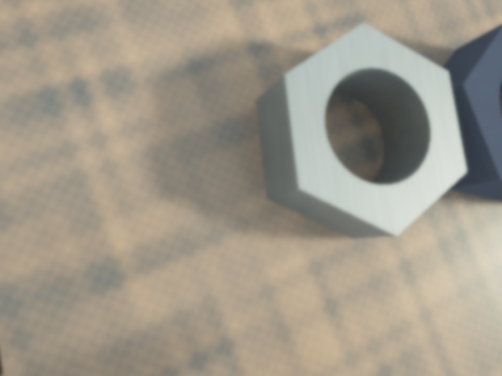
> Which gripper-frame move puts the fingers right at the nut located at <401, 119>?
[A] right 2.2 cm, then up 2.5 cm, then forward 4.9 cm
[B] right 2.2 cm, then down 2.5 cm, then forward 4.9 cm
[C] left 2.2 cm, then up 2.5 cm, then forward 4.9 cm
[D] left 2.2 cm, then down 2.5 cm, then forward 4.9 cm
[A] right 2.2 cm, then up 2.5 cm, then forward 4.9 cm
